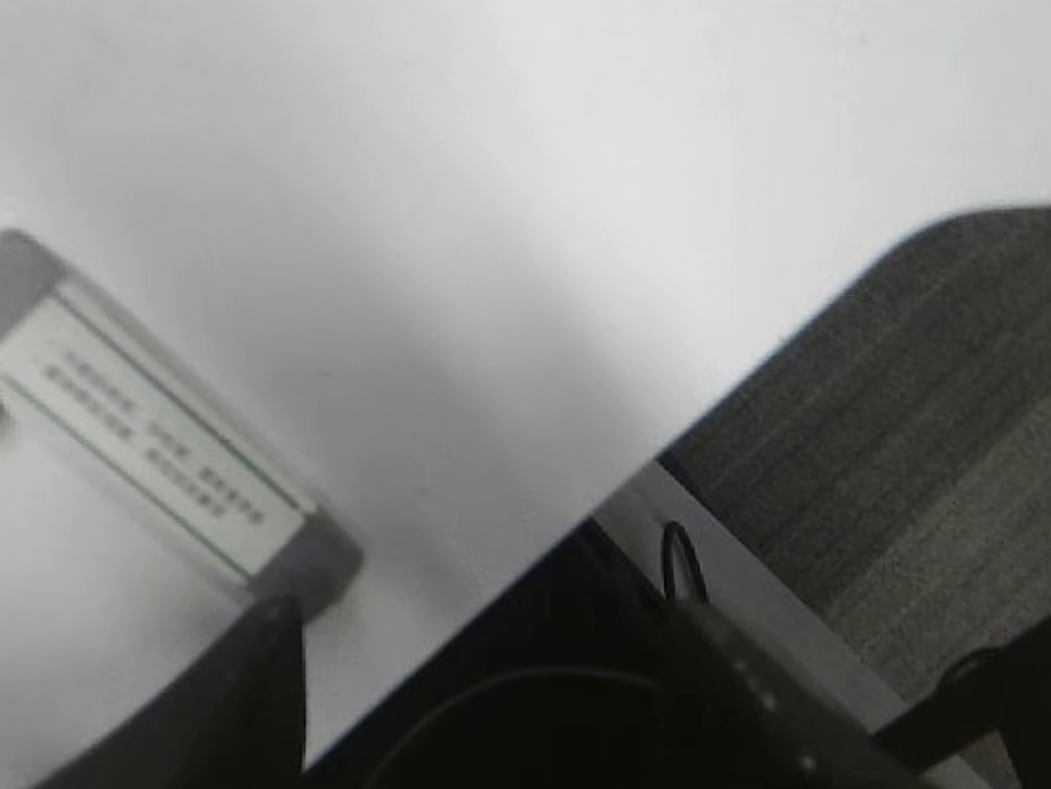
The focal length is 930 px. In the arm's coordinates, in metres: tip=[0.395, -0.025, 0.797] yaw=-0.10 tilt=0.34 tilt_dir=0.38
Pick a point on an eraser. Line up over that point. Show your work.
Eraser: pixel (72, 367)
Spot straight below the gripper: (417, 575)
Gap right in the picture ≈ -0.049 m
Gap up in the picture ≈ 0.036 m
Picture right, in the arm's axes = (cos(yaw), sin(yaw)) = (cos(-0.10), sin(-0.10)) = (0.995, -0.100)
Picture up, in the arm's axes = (-sin(yaw), cos(yaw)) = (0.100, 0.995)
Move = gap right × picture right + gap up × picture up = -0.049 × (0.995, -0.100) + 0.036 × (0.100, 0.995) = (-0.045, 0.041) m
New position = tip + move = (0.395, -0.025) + (-0.045, 0.041) = (0.350, 0.016) m
Distance to move = √((-0.045)² + 0.041²) = 0.061 m
Lined up before moving (within 0.02 m)? 0.061 ≥ 0.02, so no
